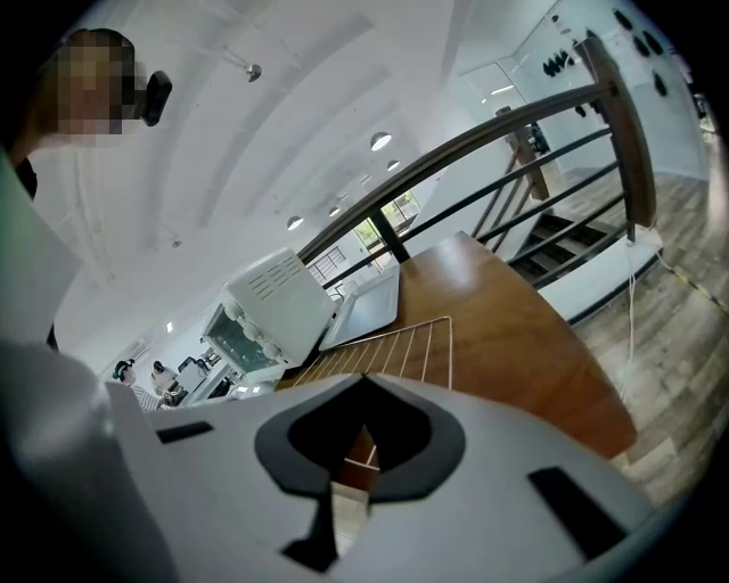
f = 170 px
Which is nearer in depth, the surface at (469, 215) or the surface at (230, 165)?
surface at (469, 215)

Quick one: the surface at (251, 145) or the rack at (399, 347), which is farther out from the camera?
surface at (251, 145)

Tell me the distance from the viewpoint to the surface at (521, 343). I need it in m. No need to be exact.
0.13

